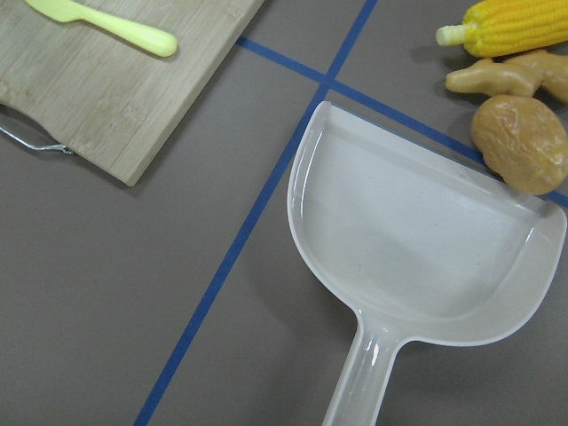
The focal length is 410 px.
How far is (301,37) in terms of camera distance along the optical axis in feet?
1.326

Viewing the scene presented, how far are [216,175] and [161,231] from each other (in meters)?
0.070

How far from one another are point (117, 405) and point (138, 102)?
0.260 m

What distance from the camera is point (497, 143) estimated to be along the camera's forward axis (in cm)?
34.5

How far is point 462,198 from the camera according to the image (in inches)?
14.67

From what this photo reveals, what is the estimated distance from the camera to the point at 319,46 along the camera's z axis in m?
0.402

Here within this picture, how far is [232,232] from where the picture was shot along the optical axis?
36.7 centimetres

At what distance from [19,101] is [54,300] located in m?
0.183

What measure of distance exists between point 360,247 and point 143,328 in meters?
0.200

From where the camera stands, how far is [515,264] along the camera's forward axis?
36.2 centimetres

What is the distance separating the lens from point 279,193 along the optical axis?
14.75 inches

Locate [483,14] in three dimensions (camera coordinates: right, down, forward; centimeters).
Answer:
(17.5, -17.7, 36.2)

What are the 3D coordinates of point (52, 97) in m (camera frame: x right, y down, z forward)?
(-0.210, -0.108, 0.374)

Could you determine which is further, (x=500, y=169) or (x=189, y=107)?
(x=189, y=107)

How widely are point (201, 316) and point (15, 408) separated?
0.168 metres

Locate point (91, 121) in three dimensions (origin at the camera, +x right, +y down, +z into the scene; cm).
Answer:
(-17.3, -8.5, 37.0)

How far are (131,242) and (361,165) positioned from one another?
0.217m

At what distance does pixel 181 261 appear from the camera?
36.2 cm

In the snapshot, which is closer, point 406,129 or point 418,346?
point 418,346

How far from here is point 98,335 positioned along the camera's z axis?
1.145ft
